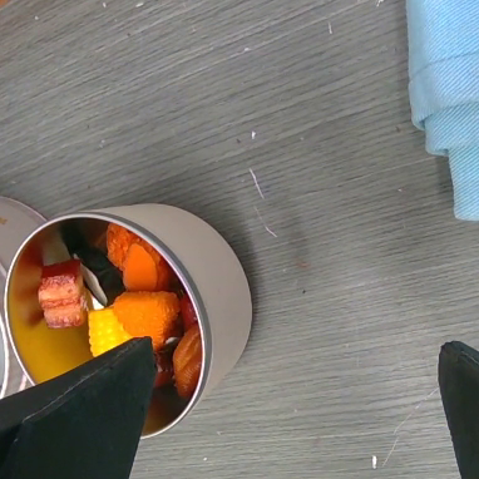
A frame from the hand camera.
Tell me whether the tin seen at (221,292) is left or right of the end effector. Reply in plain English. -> I'd say left.
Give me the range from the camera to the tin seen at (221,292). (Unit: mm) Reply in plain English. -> About 233 millimeters.
